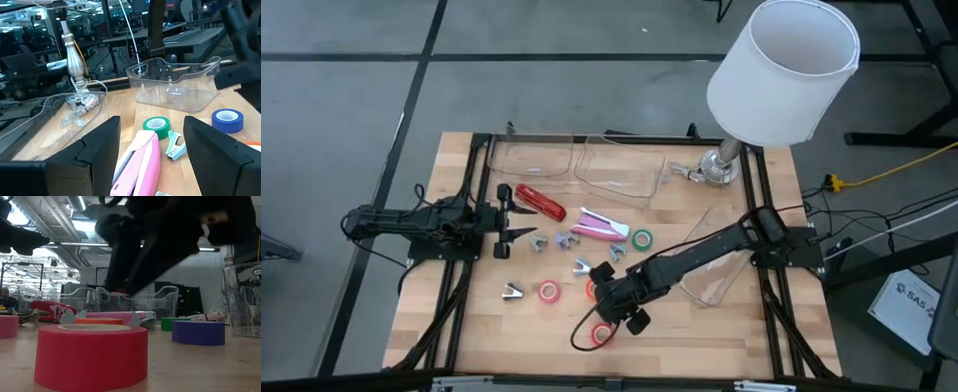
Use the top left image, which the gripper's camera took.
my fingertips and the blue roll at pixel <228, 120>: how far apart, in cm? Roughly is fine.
34 centimeters
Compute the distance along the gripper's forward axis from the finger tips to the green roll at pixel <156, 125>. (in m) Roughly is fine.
0.28 meters
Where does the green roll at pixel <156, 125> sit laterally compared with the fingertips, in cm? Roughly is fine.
right by 4 centimeters
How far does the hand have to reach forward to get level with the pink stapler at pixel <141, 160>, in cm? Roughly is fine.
16 centimeters
